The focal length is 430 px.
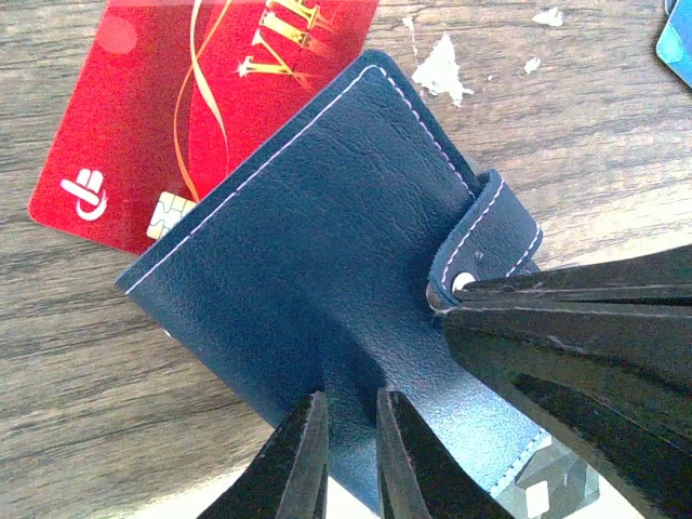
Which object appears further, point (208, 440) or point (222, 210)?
point (208, 440)

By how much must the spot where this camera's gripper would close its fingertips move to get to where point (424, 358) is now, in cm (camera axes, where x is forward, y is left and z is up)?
(0.0, -1.6, 1.3)

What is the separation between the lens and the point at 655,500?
0.068 m

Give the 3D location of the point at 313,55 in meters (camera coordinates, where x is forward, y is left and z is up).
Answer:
(0.104, 0.009, 0.051)

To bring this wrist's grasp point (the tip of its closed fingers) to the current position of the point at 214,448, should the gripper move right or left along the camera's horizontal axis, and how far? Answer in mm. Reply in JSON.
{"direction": "left", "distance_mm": 34}

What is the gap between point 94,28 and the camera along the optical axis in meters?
0.089

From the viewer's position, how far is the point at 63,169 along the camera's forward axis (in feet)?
0.291

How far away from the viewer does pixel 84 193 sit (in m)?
0.090

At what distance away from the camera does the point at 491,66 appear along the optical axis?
0.396 ft

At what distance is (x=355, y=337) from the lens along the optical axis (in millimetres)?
91

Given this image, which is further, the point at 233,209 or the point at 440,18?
the point at 440,18

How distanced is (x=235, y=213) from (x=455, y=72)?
0.249 feet

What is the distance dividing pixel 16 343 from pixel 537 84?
0.150 metres

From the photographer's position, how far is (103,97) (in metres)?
0.090

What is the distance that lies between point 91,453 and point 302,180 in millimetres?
78

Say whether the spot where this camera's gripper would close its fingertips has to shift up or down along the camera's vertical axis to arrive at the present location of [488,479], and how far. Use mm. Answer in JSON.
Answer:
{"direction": "down", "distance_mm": 19}

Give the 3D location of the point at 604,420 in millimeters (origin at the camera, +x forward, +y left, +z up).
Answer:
(74, -45, -28)

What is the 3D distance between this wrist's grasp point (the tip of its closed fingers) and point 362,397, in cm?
0.6

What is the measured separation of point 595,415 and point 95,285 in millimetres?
103

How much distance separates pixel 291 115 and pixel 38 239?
6.2cm

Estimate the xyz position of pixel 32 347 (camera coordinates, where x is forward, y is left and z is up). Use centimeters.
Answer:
(8.9, 6.8, -1.8)

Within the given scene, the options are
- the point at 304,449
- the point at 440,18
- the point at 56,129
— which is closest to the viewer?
the point at 304,449

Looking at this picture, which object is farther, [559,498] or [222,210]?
[559,498]

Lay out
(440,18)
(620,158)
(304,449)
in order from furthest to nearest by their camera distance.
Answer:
(620,158) → (440,18) → (304,449)

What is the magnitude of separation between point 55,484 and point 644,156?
0.634 ft

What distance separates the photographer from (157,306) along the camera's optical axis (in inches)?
3.24

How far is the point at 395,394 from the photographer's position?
89mm
